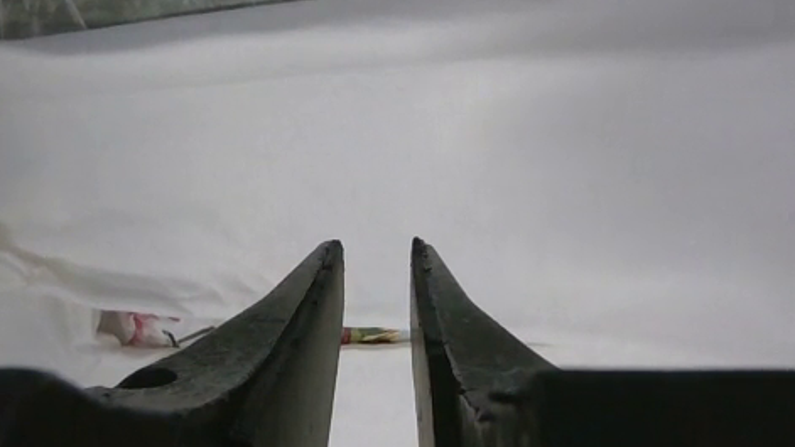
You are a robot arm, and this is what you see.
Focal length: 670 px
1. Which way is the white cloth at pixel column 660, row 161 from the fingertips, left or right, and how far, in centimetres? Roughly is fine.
9 right
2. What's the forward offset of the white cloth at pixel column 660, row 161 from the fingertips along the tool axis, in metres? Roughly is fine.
0.06
